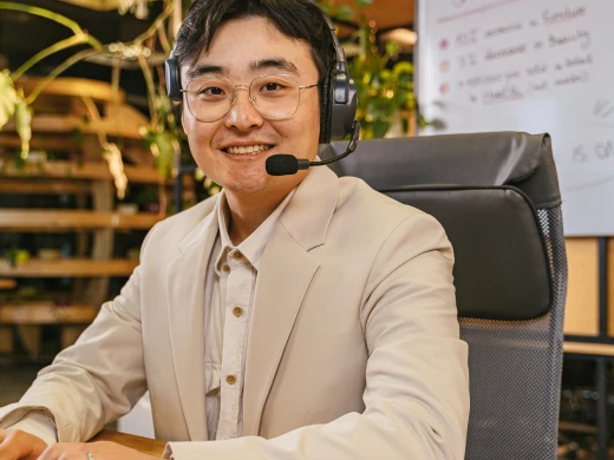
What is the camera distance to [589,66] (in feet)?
8.30

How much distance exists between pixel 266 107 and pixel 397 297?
1.17ft

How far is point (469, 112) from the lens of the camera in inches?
111

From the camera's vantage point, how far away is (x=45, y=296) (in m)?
6.43

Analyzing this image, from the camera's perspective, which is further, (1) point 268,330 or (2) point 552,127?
(2) point 552,127

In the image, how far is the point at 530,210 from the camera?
4.00 feet

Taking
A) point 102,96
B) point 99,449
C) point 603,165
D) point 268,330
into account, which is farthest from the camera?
point 102,96

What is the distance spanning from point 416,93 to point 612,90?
0.72 metres

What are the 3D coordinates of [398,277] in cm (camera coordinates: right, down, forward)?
(12, 7, 109)

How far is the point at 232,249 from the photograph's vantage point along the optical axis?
1.22 meters

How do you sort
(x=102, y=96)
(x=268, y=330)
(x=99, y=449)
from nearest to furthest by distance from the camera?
(x=99, y=449), (x=268, y=330), (x=102, y=96)

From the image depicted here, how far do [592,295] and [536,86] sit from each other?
27.6 inches

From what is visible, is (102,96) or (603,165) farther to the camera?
(102,96)

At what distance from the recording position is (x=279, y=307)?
1.13 metres

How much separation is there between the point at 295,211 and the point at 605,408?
171 cm

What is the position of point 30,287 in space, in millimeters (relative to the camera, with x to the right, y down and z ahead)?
(-2293, 474, 6541)

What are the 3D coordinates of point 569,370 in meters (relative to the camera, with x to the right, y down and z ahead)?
(1.06, 0.57, 3.25)

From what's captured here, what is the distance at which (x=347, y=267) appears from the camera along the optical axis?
1.13 metres

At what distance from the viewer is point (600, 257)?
2.51 meters

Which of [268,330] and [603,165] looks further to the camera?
[603,165]

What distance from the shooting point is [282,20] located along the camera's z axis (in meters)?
1.20

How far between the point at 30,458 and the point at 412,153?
799mm

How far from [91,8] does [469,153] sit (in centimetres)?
591
